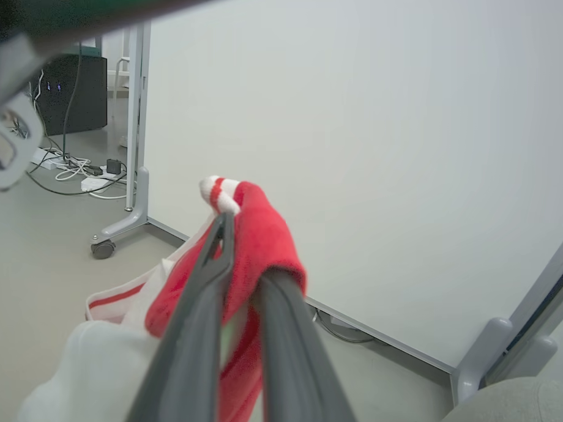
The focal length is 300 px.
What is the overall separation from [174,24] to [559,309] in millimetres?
998

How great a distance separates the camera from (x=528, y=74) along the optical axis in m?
0.492

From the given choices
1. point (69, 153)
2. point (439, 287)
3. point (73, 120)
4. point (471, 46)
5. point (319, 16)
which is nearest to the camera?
point (471, 46)

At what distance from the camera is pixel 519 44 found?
48.5 cm

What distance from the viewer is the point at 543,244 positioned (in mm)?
558

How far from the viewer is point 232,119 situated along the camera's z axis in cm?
71.3

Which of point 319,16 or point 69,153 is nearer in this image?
point 319,16

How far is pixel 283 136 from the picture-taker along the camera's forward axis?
2.223 ft

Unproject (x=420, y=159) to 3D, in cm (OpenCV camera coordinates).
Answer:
(25.6, -9.7, 59.0)

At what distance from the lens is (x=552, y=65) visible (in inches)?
18.81

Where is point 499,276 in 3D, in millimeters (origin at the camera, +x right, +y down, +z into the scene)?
(406, 122, 601)

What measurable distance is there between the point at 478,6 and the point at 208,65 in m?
0.528

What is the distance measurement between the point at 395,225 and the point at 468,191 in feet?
0.465

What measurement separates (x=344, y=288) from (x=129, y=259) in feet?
2.020

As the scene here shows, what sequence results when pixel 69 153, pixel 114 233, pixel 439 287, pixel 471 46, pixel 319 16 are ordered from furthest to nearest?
pixel 69 153, pixel 114 233, pixel 439 287, pixel 319 16, pixel 471 46

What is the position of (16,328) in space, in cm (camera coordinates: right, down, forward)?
(-57.1, 25.5, 56.7)

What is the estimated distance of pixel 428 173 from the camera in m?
0.592

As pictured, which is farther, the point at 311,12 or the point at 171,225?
the point at 171,225

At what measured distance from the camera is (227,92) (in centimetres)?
69.7

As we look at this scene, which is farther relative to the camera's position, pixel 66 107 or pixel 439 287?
pixel 66 107

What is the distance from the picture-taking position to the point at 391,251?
0.666m

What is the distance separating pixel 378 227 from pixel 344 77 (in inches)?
12.30

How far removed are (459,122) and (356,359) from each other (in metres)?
0.562
